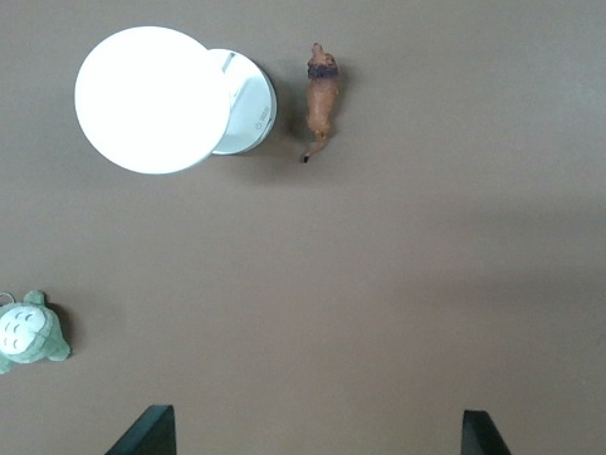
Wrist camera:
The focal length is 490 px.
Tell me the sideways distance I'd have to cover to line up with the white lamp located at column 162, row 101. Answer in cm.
13.6 centimeters left

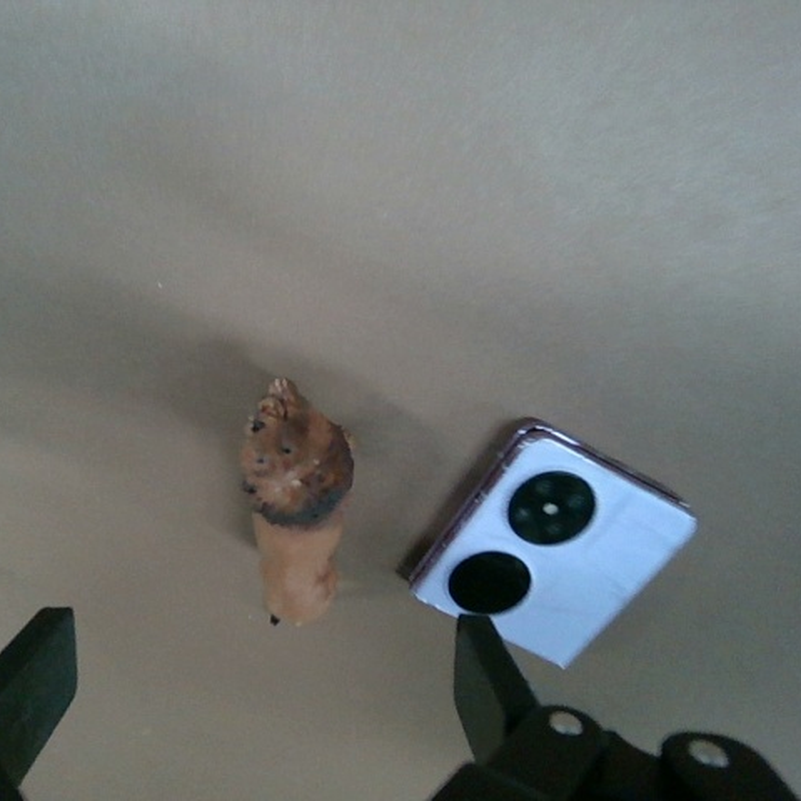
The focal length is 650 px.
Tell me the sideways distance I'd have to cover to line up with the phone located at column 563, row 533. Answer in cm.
10.3 centimeters right

